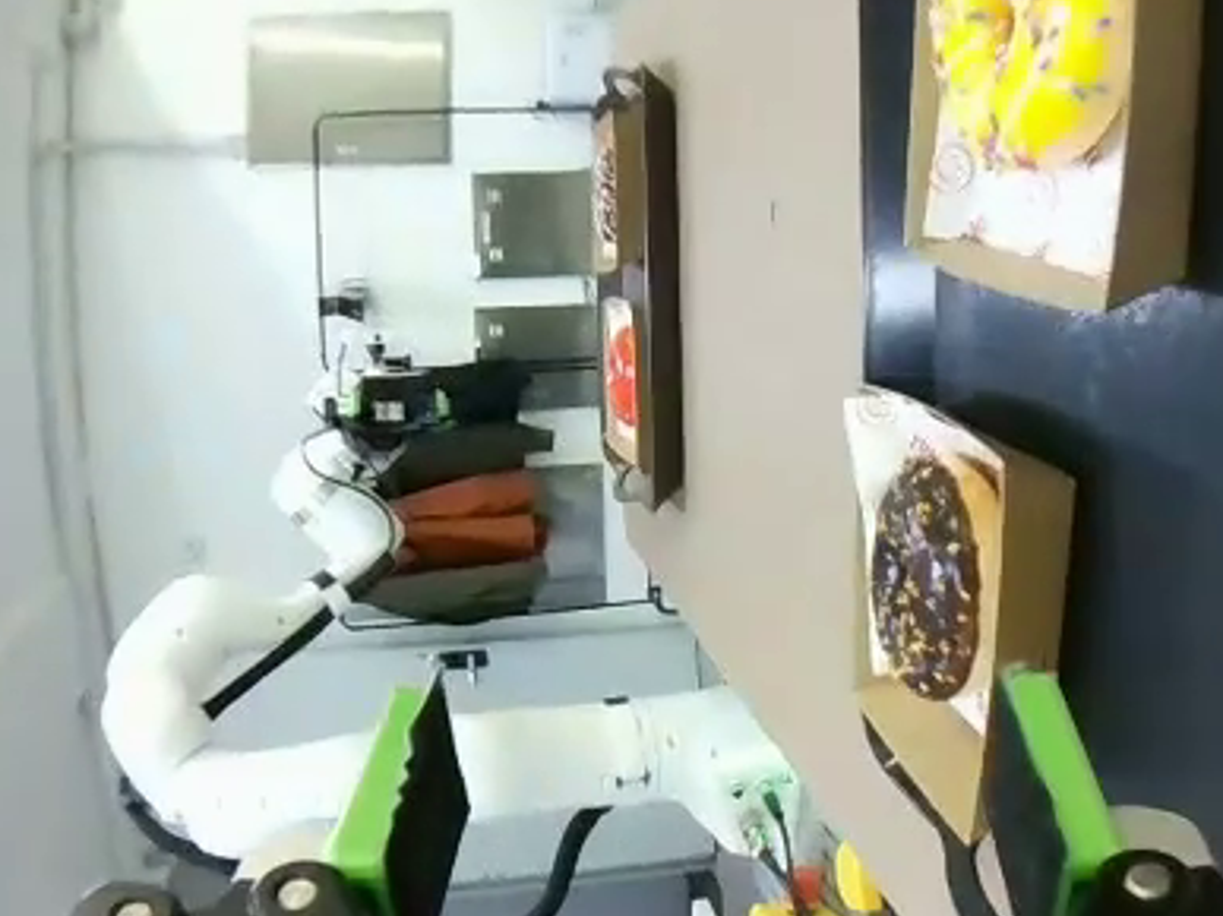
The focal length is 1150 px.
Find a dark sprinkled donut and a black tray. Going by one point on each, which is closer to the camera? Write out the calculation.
Dark sprinkled donut: at (927, 560), depth ≈ 41.5 cm
Black tray: at (1215, 412), depth ≈ 29.6 cm
Comparison: 29.6 < 41.5
Answer: black tray
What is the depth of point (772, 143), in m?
0.684
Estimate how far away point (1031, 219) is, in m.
0.328
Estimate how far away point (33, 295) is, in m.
3.360
